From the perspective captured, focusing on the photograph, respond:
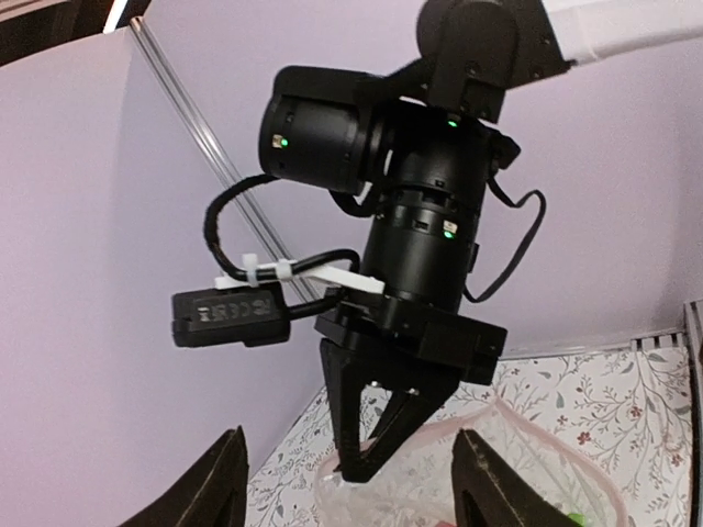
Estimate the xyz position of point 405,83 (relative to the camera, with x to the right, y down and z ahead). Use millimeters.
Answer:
(28, -84, 166)

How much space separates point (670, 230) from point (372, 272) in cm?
47.2

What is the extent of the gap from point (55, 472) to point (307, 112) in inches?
25.90

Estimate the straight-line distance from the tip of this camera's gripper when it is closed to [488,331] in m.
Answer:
0.085

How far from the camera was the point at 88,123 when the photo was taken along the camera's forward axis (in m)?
0.558

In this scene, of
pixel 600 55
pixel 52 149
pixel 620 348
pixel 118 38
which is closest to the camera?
pixel 600 55

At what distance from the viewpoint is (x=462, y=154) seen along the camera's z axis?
0.178m

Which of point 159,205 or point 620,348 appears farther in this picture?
point 159,205

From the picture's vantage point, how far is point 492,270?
0.575m

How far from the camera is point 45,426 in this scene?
1.379 ft

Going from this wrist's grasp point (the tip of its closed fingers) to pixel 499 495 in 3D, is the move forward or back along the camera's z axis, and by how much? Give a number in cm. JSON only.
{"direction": "back", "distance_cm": 3.3}

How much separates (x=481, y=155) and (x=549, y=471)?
0.405 meters

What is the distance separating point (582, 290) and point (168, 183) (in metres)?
0.760

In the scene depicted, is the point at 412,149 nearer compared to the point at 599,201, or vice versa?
the point at 412,149

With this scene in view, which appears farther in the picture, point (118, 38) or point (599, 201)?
point (118, 38)

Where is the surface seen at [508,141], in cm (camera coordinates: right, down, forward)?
(8.9, -6.6, 19.0)

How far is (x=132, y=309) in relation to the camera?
1.893ft

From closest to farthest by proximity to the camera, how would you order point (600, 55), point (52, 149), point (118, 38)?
point (600, 55) < point (52, 149) < point (118, 38)

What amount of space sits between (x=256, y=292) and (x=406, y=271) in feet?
0.226

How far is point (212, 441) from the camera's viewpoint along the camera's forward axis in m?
0.623

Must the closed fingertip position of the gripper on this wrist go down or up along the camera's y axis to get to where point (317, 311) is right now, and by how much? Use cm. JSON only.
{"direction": "up", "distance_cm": 2.7}

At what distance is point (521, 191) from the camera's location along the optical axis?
1.566 feet

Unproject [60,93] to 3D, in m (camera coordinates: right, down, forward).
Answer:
(-0.546, -0.314, 0.519)

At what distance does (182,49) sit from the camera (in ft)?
2.098

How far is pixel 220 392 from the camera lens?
0.661 meters

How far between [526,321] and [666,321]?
0.248 meters

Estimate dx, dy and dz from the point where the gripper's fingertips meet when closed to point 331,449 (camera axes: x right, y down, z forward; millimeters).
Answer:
(-31, 290, 520)
